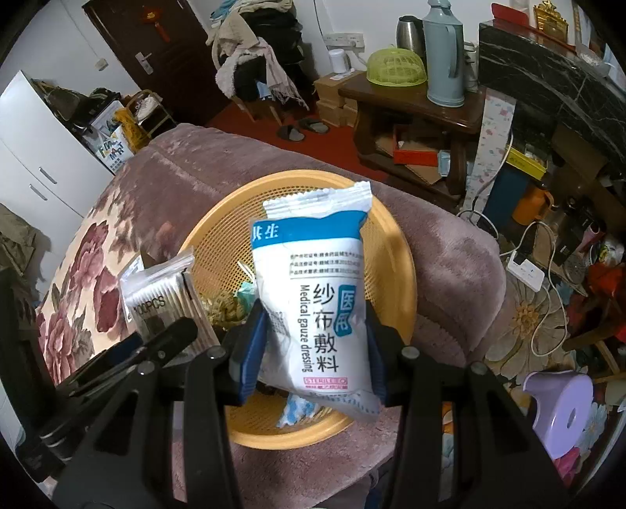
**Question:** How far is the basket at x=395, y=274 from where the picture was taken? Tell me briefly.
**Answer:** 16.4 cm from the camera.

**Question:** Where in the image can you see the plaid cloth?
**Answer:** This image doesn't seem to have a plaid cloth in it.

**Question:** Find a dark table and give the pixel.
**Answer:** x=415, y=102

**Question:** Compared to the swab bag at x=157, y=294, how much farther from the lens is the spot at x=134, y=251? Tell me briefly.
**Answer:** I'd say 35.9 cm.

